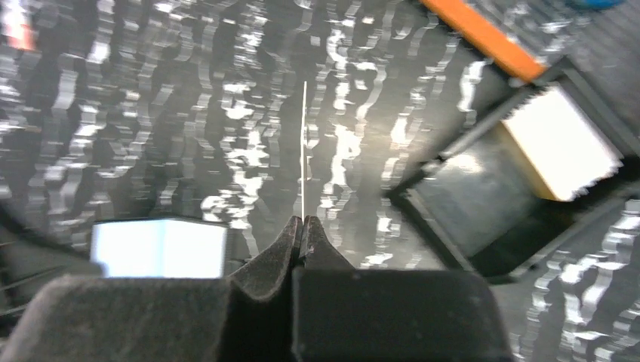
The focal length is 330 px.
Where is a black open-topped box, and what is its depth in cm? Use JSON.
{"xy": [492, 228], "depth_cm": 33.2}
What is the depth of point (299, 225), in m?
0.13
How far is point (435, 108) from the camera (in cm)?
33.8
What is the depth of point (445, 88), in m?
0.34
